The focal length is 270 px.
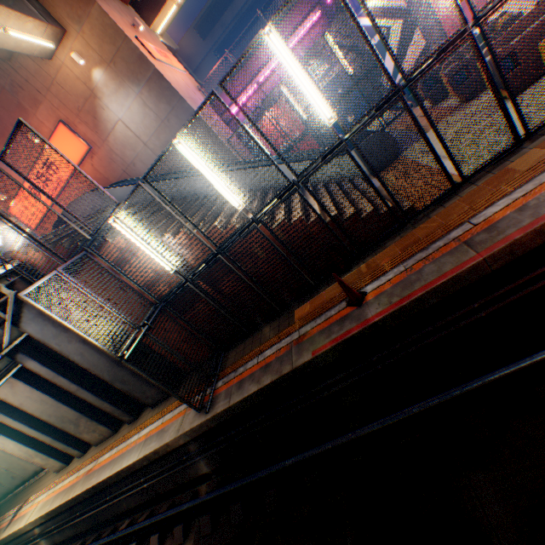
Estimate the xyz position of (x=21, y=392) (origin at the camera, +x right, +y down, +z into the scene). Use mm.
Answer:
(-8959, 4304, 9734)

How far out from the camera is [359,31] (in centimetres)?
474

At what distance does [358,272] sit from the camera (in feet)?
21.4

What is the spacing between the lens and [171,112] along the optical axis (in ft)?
42.9

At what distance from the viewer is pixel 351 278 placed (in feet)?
21.6

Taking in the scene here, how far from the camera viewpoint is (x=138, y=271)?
7.66 meters

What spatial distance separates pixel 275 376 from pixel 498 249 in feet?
15.6

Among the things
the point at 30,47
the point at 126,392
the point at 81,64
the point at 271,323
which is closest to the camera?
the point at 271,323

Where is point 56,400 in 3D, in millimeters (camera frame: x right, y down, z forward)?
(-7810, 4637, 9859)

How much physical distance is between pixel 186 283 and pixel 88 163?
11827 millimetres

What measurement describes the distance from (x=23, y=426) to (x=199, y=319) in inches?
361

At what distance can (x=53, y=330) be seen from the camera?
8148mm

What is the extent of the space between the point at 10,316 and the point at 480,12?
12.2 m

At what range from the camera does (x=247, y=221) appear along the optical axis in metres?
6.53

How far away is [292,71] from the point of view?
16.4 ft

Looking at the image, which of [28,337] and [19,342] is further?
[28,337]

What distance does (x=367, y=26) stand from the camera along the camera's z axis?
14.3 m

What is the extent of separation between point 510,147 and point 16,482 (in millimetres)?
25481

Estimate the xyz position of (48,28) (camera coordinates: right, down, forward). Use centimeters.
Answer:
(-899, -977, 1091)

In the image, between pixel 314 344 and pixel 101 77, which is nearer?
pixel 314 344

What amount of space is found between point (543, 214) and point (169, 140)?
14.5 meters

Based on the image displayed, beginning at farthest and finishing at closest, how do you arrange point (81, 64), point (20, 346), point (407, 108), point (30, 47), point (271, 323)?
point (81, 64) > point (30, 47) > point (20, 346) > point (271, 323) > point (407, 108)
